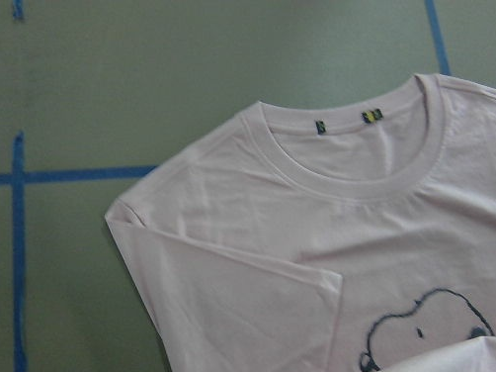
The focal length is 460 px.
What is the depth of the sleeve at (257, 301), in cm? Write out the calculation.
Actual size ≈ 15.4 cm
Edges: (161, 337), (333, 273)
Size in the image = √((333 − 161)² + (337 − 273)²) = 184 px
Depth = focal length × actual size ÷ size in the image = 460 × 15.4 ÷ 184 = 38.5 cm
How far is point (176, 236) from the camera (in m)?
0.387
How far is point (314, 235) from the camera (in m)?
0.399
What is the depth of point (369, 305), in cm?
39.1
